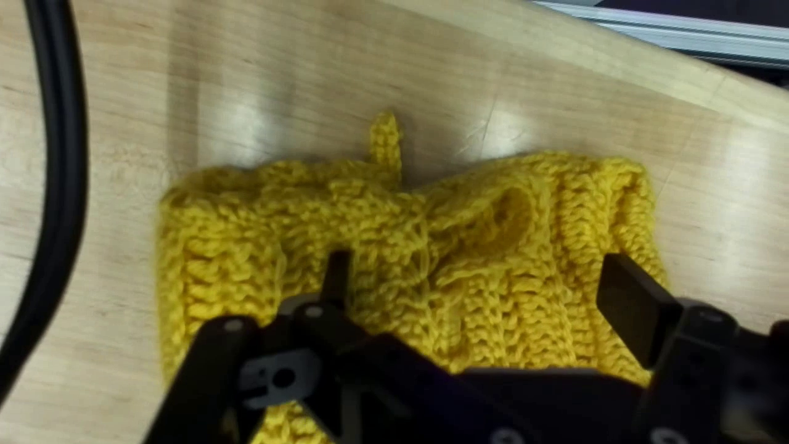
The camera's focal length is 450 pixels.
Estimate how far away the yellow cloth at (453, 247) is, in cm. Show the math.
True size ~ 18.3 cm
Edges: (157, 245), (655, 249)
Apparent size = sqrt((655 - 157)**2 + (249 - 245)**2) = 498 px
Depth = focal length * true size / apparent size = 450 * 18.3 / 498 = 16.5 cm
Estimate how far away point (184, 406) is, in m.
0.08
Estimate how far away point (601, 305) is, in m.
0.16
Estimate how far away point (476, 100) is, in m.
0.19
